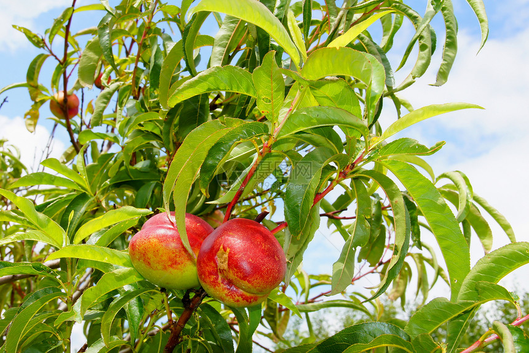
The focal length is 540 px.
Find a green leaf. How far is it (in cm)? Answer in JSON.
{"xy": [437, 221], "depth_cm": 42.3}
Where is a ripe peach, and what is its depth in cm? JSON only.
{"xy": [240, 263], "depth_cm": 39.7}
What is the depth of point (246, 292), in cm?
41.0
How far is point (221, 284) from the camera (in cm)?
40.3
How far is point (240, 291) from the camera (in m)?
0.409
